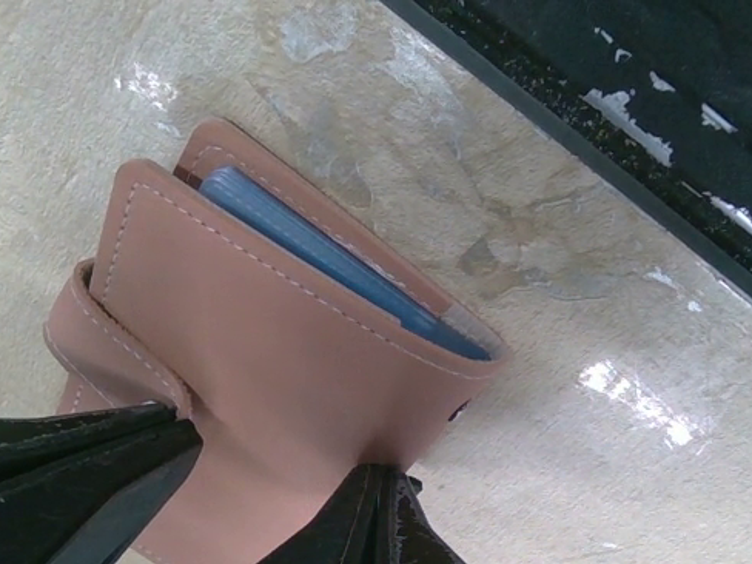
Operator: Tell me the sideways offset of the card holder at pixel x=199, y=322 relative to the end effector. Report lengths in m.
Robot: It comes to 0.036 m left.
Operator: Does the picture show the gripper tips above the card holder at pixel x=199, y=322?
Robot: No.
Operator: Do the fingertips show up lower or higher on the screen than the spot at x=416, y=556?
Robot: In the photo, the fingertips appear higher than the spot at x=416, y=556.
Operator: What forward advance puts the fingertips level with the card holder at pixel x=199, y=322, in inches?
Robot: Approx. 0.6 in.
